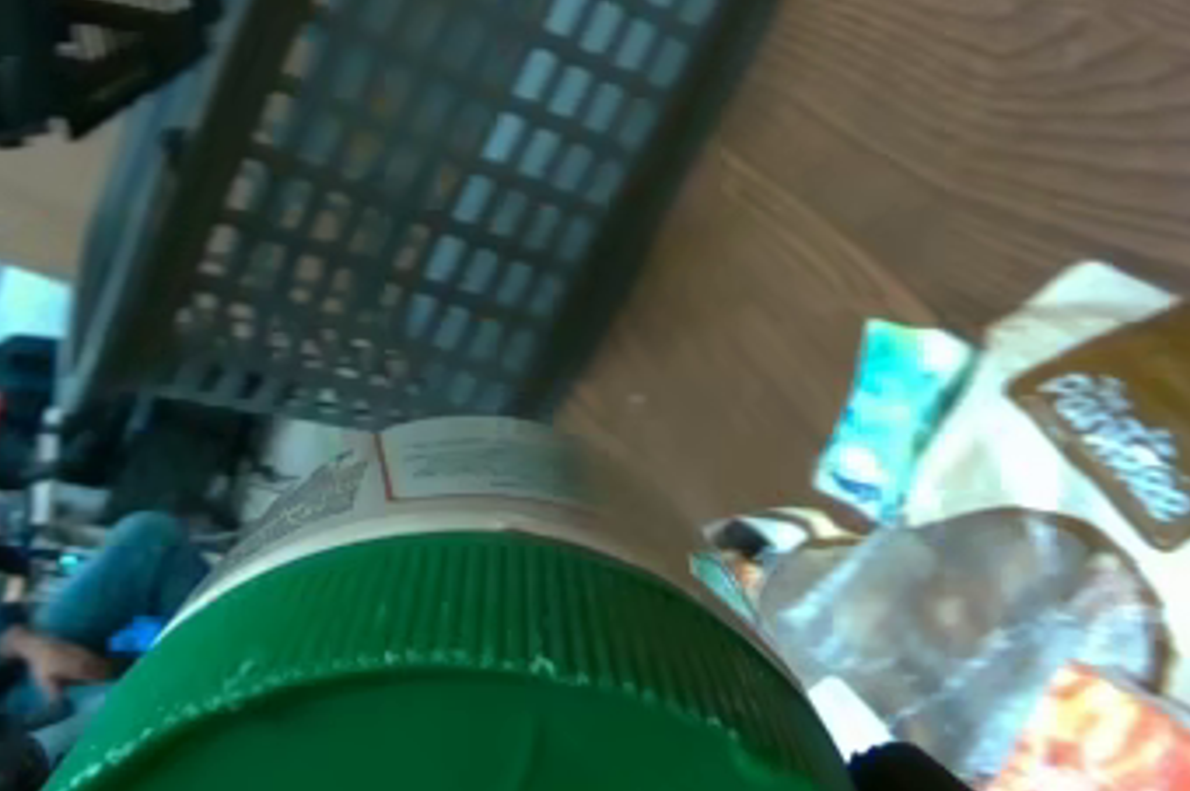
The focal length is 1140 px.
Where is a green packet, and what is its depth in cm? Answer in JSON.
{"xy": [911, 362], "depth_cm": 42.1}
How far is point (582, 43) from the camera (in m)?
0.59
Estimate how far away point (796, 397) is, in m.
0.52
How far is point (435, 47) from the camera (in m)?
0.56
